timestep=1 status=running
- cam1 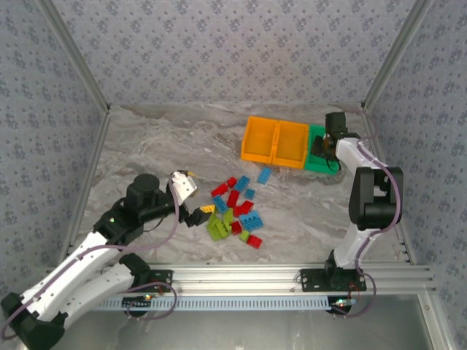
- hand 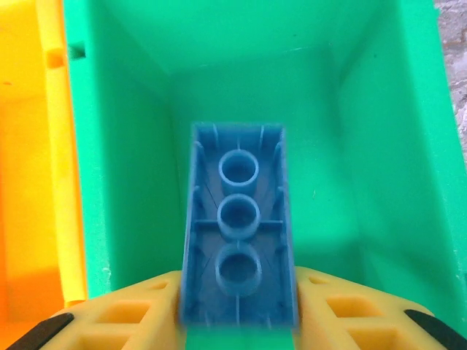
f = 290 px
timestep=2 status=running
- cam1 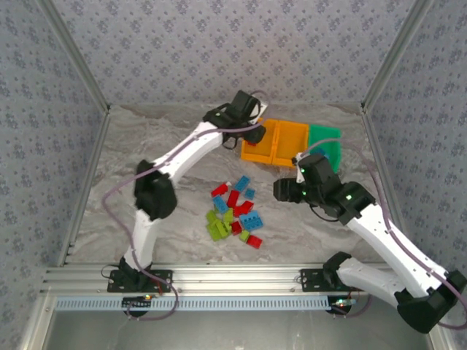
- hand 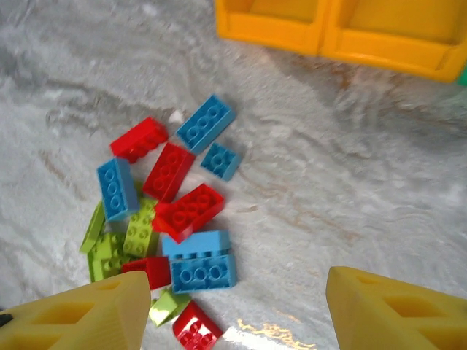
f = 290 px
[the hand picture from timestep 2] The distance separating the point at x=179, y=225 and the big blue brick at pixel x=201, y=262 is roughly 4.8 cm.
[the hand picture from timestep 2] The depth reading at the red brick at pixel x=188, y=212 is 28.5 cm.
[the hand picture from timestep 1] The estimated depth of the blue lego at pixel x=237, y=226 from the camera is 9.3 cm.
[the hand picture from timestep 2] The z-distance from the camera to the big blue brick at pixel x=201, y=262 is 29.4 cm.
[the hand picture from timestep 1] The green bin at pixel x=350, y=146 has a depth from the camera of 14.7 cm.
